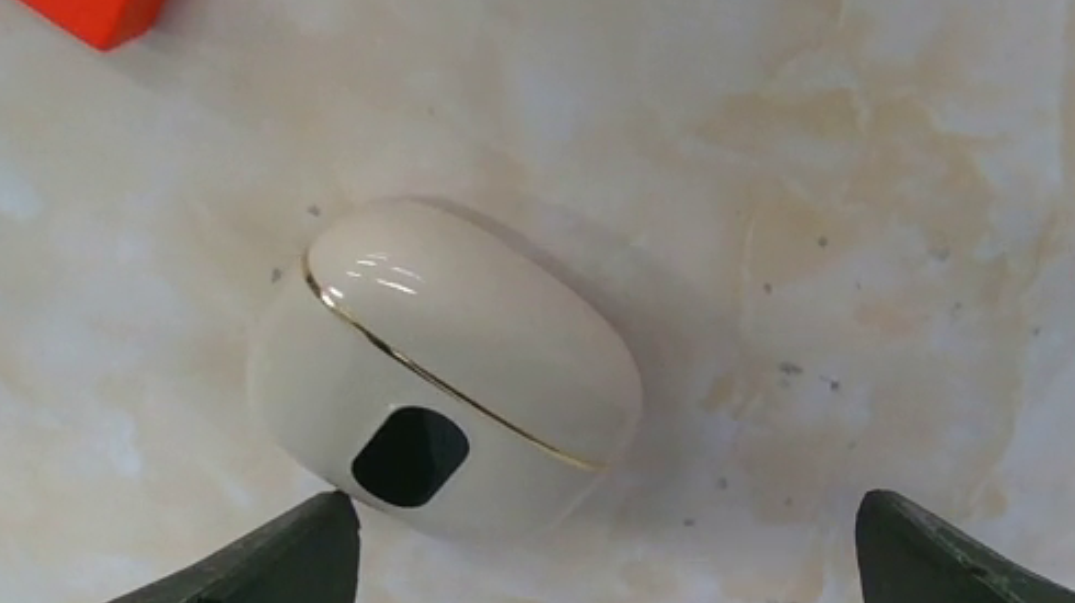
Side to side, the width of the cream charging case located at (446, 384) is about 6 centimeters.
